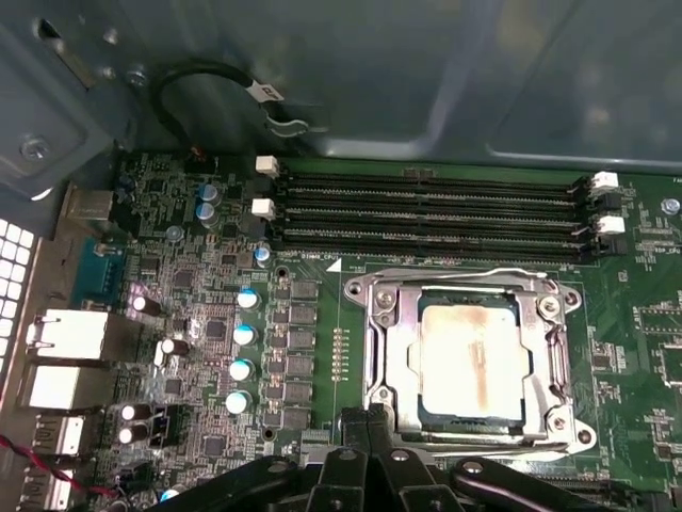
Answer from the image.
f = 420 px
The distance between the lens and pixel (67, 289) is 17 cm.
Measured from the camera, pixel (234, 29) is 13 cm away.
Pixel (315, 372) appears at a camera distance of 17 cm.
